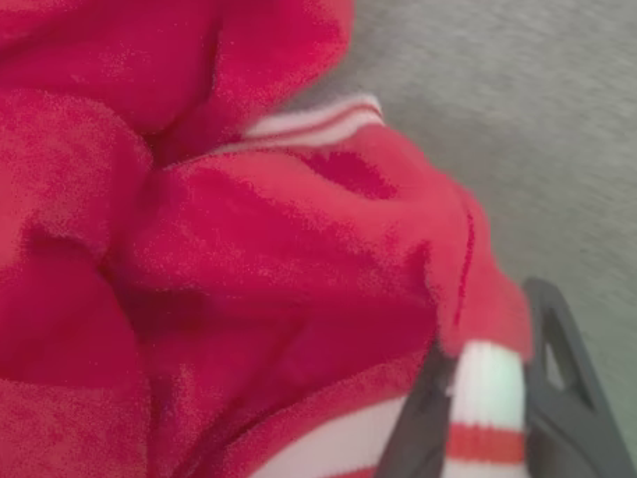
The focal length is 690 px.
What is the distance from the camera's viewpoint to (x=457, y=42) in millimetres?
170

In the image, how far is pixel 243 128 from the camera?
0.505 feet

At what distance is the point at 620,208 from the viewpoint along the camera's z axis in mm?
149

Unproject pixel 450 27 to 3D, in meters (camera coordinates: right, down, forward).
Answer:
(0.033, -0.054, 0.172)

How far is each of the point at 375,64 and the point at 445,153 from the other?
0.03m

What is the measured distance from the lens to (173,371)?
0.448 feet

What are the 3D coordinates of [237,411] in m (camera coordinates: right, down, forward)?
(-0.014, 0.032, 0.138)

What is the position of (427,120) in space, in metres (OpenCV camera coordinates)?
(0.026, -0.029, 0.167)

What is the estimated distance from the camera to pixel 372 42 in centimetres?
17.6

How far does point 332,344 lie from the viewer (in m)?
0.13

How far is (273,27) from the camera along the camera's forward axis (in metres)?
0.15

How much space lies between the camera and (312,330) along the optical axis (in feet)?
0.44

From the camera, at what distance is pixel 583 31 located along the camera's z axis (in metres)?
0.16
